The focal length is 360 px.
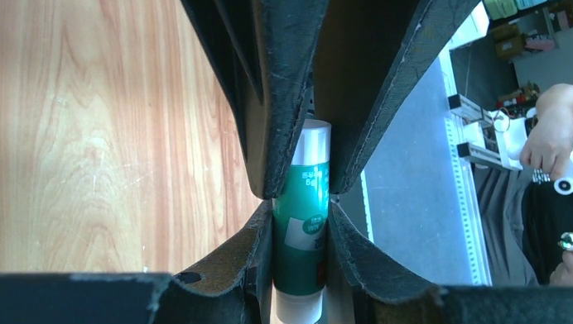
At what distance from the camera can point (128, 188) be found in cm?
24.9

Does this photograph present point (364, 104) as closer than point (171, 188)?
Yes

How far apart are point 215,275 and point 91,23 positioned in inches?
9.77

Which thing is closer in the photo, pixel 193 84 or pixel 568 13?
pixel 193 84

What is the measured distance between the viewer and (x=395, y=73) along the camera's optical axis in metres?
0.090

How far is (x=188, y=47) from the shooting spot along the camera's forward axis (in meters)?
0.309

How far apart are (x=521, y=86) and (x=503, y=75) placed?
62.3cm

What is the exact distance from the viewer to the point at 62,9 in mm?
244

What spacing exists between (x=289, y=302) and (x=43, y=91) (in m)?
0.203

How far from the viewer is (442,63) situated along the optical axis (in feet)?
2.614

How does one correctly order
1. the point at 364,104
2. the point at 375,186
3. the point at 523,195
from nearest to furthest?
the point at 364,104
the point at 375,186
the point at 523,195

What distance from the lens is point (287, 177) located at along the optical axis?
11.3 centimetres

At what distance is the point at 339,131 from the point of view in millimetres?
114

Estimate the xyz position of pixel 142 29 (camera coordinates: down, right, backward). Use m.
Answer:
(-0.103, -0.111, -0.283)

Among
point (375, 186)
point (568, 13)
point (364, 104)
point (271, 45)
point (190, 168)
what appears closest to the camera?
point (271, 45)

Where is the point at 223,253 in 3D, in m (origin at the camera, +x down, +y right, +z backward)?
(0.023, -0.016, -0.091)

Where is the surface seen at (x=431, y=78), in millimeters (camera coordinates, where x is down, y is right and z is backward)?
(-170, 298, -719)

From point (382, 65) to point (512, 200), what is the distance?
1.134 meters

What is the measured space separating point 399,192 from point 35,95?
0.445m

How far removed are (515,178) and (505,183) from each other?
4.5cm

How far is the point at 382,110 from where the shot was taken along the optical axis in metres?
0.100

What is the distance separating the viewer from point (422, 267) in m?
0.525

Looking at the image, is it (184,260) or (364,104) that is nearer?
(364,104)
